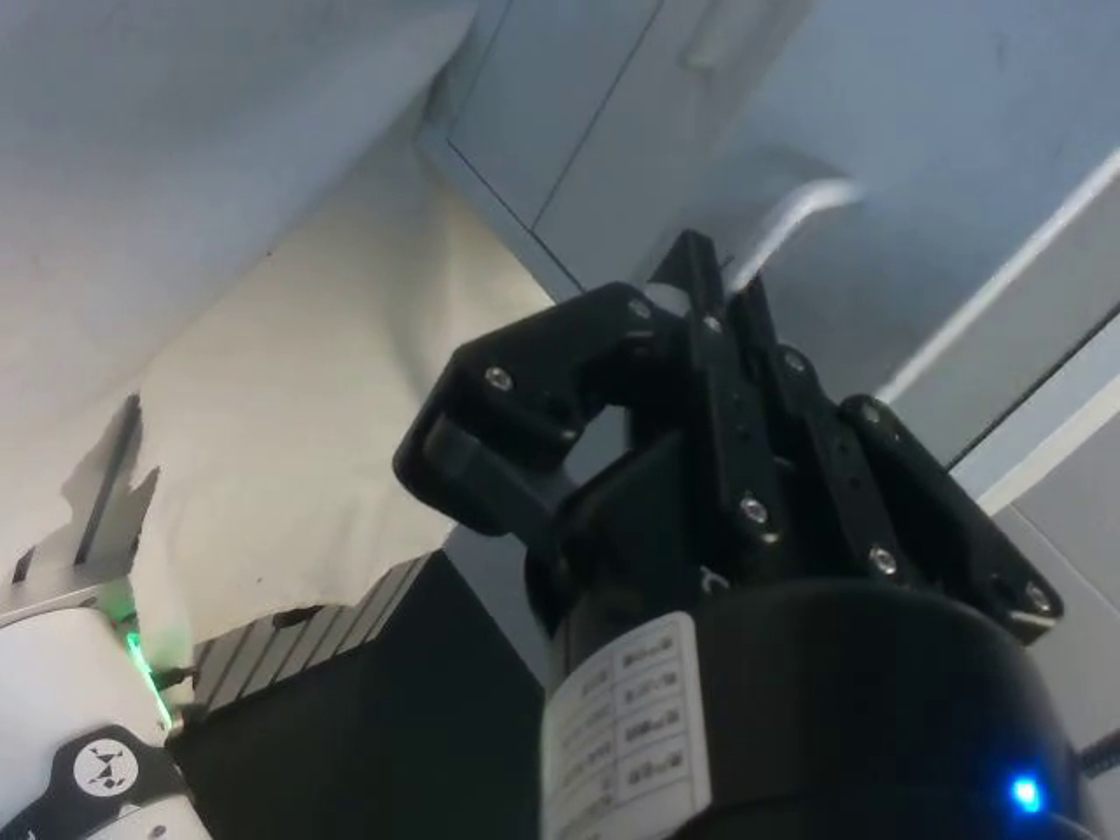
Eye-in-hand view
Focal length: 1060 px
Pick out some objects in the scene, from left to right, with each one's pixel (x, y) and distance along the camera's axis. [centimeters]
beige cloth: [273, 426]; 72.6 cm
gray metal cabinet: [548, 67]; 52.2 cm
gray metal cabinet: [688, 84]; 47.2 cm

